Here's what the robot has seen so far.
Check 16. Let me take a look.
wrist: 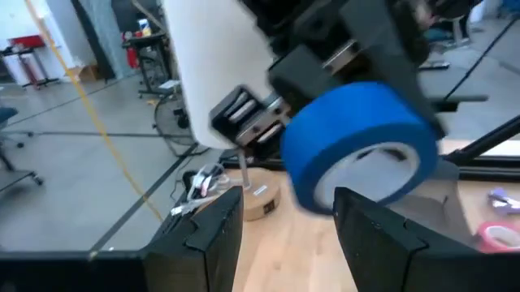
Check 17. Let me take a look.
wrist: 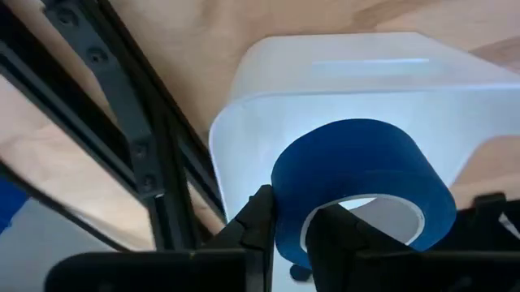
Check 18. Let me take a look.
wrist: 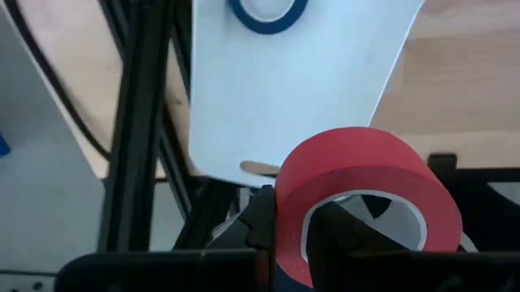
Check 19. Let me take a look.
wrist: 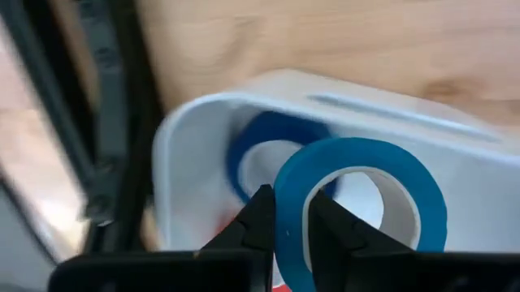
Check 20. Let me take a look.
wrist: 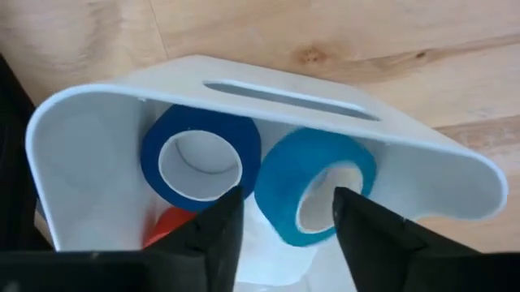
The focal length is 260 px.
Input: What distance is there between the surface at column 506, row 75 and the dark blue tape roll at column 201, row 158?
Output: 17.5 centimeters
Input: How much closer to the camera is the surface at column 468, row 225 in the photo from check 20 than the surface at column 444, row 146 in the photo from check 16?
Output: 44.6 centimeters
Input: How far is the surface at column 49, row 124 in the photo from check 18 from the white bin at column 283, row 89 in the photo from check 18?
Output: 160.1 centimeters
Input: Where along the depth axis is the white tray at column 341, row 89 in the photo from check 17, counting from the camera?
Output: 10.1 centimeters
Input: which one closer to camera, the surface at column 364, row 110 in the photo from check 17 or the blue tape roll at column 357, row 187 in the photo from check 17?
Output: the blue tape roll at column 357, row 187 in the photo from check 17
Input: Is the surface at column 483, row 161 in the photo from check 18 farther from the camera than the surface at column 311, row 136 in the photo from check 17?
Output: yes
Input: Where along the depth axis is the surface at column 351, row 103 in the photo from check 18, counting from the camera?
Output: 23.1 centimeters
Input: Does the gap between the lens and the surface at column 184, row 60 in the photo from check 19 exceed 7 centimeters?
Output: yes
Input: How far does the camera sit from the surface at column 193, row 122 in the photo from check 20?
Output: 12.7 centimeters
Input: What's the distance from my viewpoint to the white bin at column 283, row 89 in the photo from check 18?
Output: 24.4 centimeters
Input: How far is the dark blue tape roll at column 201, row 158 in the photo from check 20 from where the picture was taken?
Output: 16.0 centimeters
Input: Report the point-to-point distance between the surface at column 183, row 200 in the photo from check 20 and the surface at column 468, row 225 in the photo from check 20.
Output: 21.0 centimeters
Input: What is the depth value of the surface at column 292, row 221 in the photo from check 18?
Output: 8.5 centimeters
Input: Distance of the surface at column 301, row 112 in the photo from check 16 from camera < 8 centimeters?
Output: no
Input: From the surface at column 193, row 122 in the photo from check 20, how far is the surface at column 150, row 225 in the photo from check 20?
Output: 8.8 centimeters
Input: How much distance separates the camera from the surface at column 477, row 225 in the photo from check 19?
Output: 15.5 centimeters
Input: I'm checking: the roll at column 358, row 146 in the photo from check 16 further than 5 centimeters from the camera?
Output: yes
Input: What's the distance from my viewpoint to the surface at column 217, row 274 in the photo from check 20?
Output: 6.8 centimeters
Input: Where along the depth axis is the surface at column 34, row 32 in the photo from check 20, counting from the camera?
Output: 13.0 centimeters
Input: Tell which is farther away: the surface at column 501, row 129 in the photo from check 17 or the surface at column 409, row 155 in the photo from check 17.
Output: the surface at column 501, row 129 in the photo from check 17
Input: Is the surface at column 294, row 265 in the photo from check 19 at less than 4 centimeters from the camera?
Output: no
